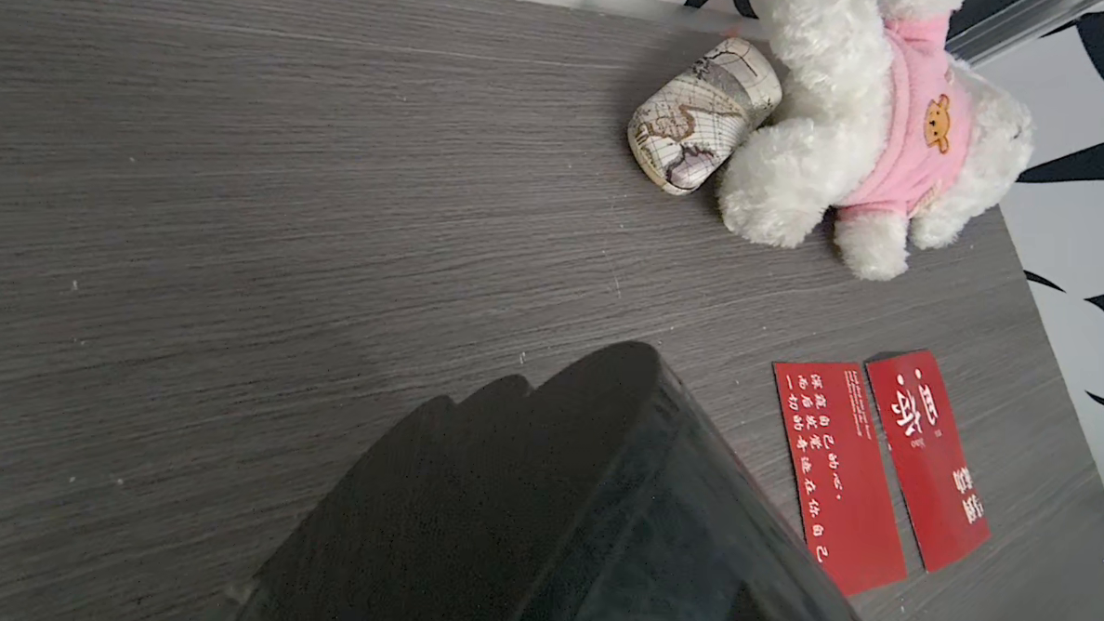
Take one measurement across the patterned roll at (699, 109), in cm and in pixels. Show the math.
Physical size ≈ 6.0 cm
Endpoints: (671, 81), (736, 146)
Size in pixels = sqrt((736 - 671)^2 + (146 - 81)^2) = 92 px
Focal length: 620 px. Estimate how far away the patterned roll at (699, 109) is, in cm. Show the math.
Depth = focal length * physical size / size in pixels = 620 * 6.0 / 92 = 40.4 cm
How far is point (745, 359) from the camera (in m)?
0.419
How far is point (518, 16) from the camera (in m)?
0.408
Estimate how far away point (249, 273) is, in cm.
28.1
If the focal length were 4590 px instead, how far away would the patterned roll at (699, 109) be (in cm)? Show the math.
Depth = focal length * physical size / size in pixels = 4590 * 6.0 / 92 = 299.3 cm
